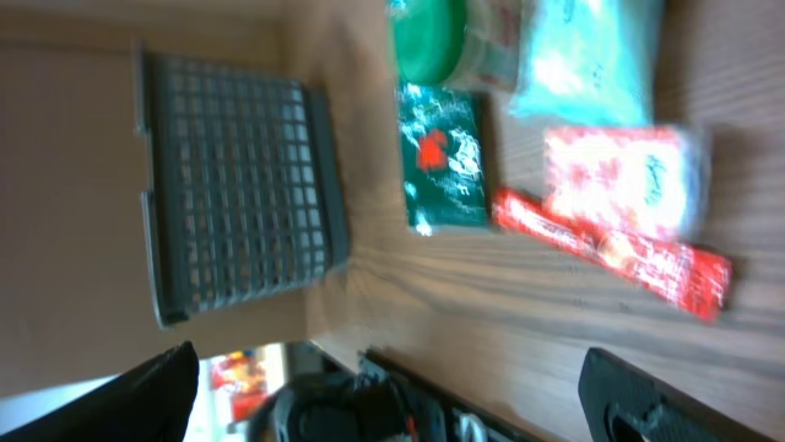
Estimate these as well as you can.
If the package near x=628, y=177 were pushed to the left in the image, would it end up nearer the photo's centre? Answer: Yes
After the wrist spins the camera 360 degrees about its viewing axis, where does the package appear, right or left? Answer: Right
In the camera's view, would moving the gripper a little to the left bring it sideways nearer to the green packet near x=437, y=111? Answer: No
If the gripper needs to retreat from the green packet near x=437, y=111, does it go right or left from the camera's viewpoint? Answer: Left
